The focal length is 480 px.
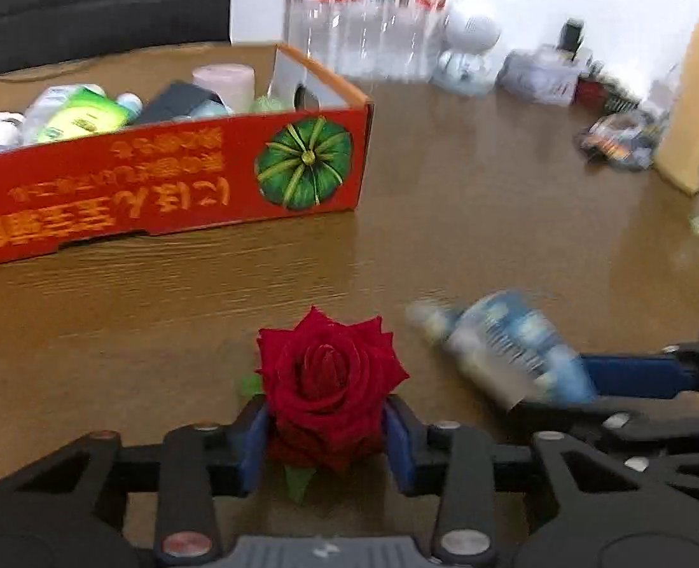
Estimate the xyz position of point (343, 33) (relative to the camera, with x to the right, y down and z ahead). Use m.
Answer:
(-0.005, -0.312, 0.536)

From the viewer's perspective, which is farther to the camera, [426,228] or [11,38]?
[11,38]

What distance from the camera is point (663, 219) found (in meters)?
0.366

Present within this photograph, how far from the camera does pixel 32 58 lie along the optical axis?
1.149 feet

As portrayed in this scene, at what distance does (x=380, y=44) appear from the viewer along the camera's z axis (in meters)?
0.562

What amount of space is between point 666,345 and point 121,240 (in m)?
0.320

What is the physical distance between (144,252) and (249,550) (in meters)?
0.219

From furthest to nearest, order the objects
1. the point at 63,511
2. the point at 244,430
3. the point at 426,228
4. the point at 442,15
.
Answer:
the point at 442,15 → the point at 426,228 → the point at 244,430 → the point at 63,511

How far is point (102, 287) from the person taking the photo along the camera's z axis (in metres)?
0.219

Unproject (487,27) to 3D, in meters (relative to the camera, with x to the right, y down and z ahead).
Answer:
(0.183, -0.335, 0.541)

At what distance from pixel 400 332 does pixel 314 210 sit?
0.342 ft

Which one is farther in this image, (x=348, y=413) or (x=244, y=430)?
(x=348, y=413)

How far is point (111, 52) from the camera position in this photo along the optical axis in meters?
0.381

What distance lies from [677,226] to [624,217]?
71 mm

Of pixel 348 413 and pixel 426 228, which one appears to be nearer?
pixel 348 413

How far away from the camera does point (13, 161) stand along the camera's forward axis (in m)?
0.189

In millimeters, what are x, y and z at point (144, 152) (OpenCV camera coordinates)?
(-103, -67, 219)

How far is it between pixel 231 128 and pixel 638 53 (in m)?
0.867

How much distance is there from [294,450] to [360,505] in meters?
0.032

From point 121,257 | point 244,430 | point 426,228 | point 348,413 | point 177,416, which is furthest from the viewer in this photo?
point 426,228

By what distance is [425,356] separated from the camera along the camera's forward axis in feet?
0.680

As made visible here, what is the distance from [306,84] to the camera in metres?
0.349

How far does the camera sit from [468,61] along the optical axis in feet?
1.925
